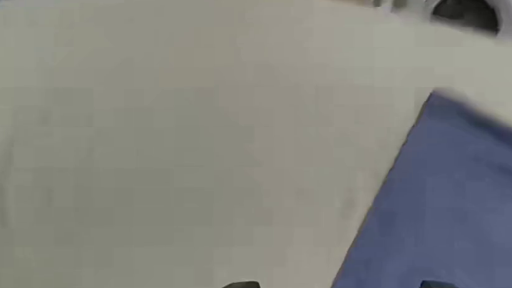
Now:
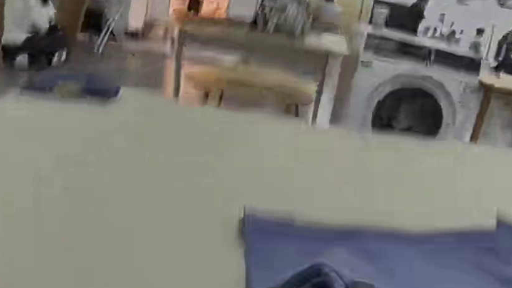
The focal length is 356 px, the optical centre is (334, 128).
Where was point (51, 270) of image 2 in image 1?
[133, 73]
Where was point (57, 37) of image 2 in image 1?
out of view
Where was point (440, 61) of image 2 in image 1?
out of view
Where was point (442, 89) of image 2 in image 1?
out of view
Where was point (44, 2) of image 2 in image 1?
out of view
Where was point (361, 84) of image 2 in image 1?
out of view
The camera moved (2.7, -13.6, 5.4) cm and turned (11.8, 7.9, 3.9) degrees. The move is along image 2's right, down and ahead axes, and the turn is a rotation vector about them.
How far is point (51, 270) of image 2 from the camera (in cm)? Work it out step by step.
In image 1: (133, 73)
Lens distortion: too large to triangulate
Estimated depth ≈ 30.6 cm
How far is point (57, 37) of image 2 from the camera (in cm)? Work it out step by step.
In image 1: out of view, so can't triangulate
Estimated depth ≈ 271.0 cm
